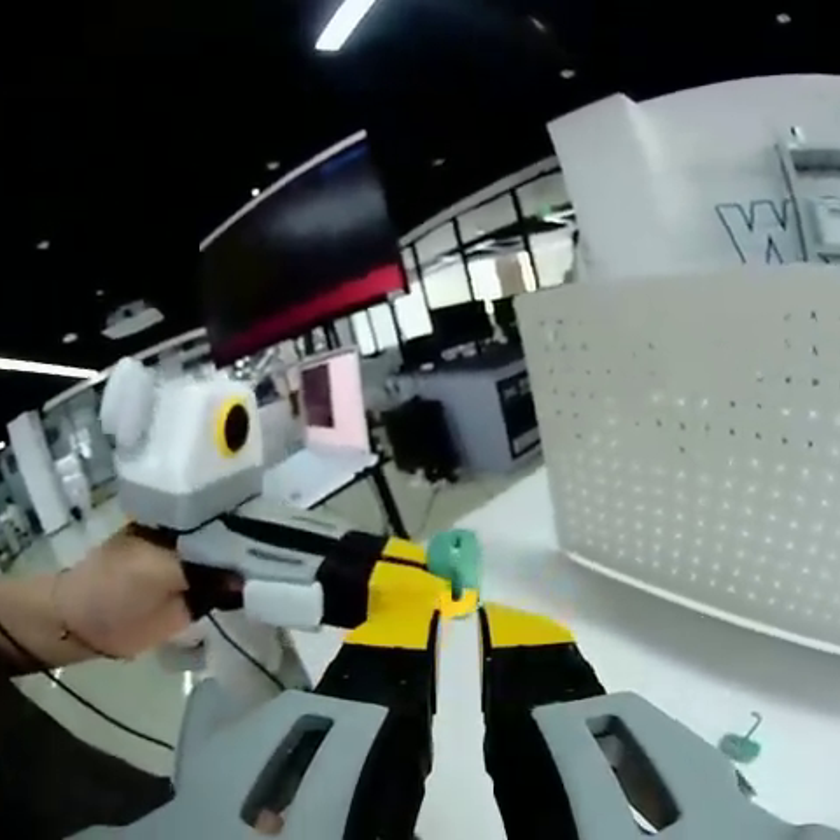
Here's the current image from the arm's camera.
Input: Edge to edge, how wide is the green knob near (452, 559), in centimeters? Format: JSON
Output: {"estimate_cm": 2.4}
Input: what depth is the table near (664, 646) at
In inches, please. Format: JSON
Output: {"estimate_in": 12.4}
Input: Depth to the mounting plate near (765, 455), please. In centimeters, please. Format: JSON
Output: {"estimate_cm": 23.7}
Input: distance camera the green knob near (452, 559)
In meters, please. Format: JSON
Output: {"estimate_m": 0.153}
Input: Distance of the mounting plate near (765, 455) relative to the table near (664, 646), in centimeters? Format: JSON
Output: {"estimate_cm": 23.3}
